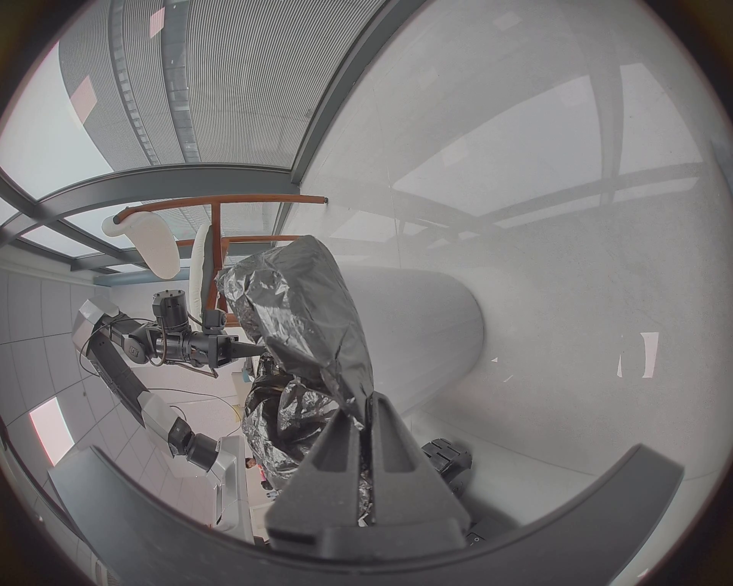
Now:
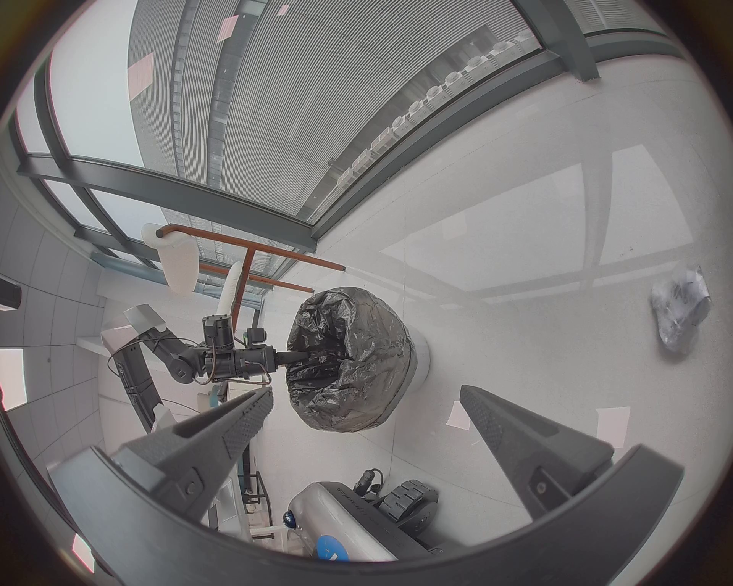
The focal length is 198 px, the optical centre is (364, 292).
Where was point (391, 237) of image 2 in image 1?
[365, 140]
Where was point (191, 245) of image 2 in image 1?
[154, 220]
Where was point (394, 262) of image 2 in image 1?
[373, 165]
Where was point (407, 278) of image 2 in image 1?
[392, 176]
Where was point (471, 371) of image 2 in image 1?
[501, 276]
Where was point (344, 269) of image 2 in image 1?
[326, 200]
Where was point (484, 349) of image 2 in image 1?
[516, 238]
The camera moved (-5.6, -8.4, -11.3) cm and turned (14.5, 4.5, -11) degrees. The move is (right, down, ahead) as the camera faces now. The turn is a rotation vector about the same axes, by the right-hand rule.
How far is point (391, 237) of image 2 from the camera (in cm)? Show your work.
In image 1: (365, 140)
Lens distortion: too large to triangulate
Depth ~ 62.0 cm
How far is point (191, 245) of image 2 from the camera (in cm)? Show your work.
In image 1: (154, 220)
Lens distortion: too large to triangulate
Depth ~ 55.8 cm
